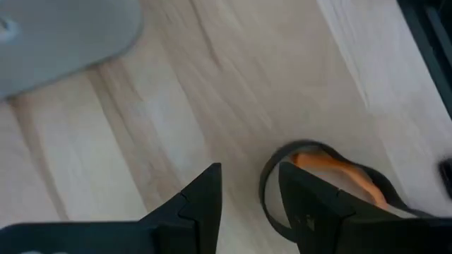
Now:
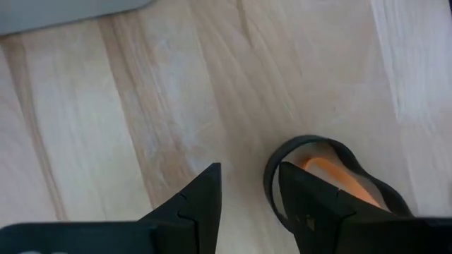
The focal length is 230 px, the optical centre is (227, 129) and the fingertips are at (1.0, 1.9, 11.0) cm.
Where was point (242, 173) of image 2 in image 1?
[232, 185]
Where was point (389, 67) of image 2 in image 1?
[351, 65]
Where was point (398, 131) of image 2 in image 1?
[371, 122]
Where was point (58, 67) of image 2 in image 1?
[59, 114]
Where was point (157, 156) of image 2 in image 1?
[153, 180]
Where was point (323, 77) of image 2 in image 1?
[291, 85]
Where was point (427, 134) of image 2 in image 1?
[401, 121]
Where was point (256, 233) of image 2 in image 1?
[255, 240]
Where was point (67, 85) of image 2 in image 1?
[67, 129]
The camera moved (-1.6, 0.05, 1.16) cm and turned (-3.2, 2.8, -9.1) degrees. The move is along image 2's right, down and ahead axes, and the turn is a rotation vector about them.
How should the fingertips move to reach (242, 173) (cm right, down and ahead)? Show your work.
In image 1: (232, 185)
Lens distortion: small
Corrected for the turn = (232, 185) rotated by (3.2, -2.8, 9.1) degrees = (213, 171)
Shift in x = 213 - 242 = -29 px
Pixels from centre = 213 - 227 = -14 px
Depth = (focal length * move right - pixels from centre * move ahead) / shift = (230 * (-1.6) - (-14) * 1.16) / (-29) = (-368 - (-16.24)) / (-29) = -351.76 / (-29) = 12.1 cm
Right of the camera = (x - centre x) * depth / focal length = (242 - 227) * 12.1 / 230 = 0.8 cm
Down from the camera = (y - centre y) * depth / focal length = (173 - 129) * 12.1 / 230 = 2.3 cm
From the fingertips = (right, down, depth) - fingertips = (0.8, 2.3, 12.1) - (1.0, 1.9, 11.0) = (-0.2, 0.4, 1.1) cm
Is that point where the fingertips would close? maybe
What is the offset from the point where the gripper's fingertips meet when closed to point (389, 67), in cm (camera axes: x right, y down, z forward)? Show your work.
In image 1: (351, 65)
Lens distortion: small
Corrected for the turn = (351, 65) rotated by (3.2, -2.8, 9.1) degrees = (348, 72)
Shift in x = 348 - 389 = -41 px
Pixels from centre = 348 - 227 = 121 px
Depth = (focal length * move right - pixels from centre * move ahead) / shift = (230 * (-1.6) - 121 * 1.16) / (-41) = (-368 - 140.36) / (-41) = -508.36 / (-41) = 12.4 cm
Right of the camera ~ 8.9 cm
Down from the camera ~ -3.4 cm
From the fingertips = (right, down, depth) - fingertips = (8.9, -3.4, 12.4) - (1.0, 1.9, 11.0) = (7.9, -5.3, 1.4) cm
Is that point where the fingertips would close? no
